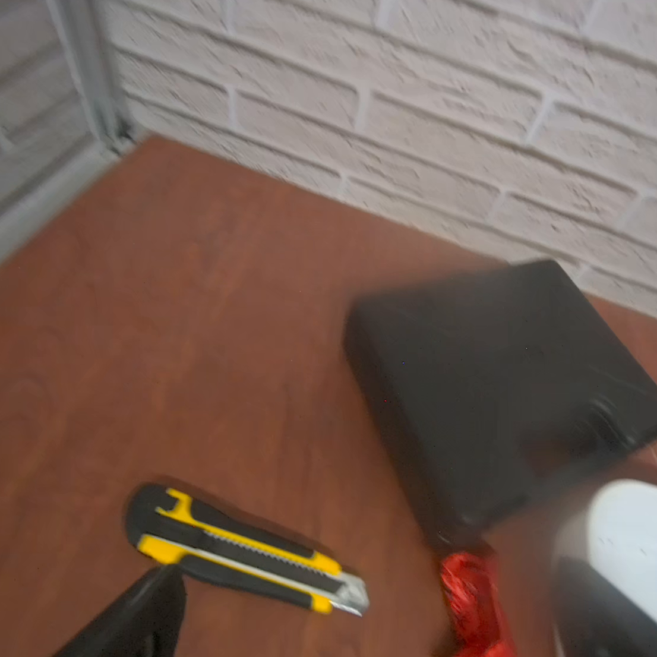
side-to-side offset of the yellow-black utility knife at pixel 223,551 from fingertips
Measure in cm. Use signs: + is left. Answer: +9.5
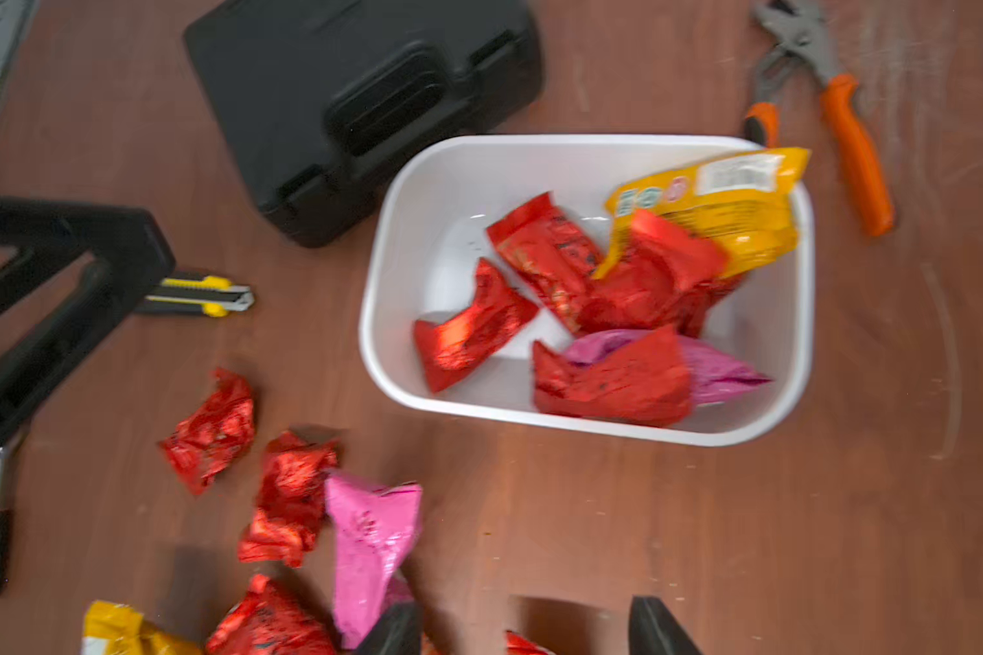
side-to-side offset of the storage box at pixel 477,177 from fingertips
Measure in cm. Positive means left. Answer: +3.8
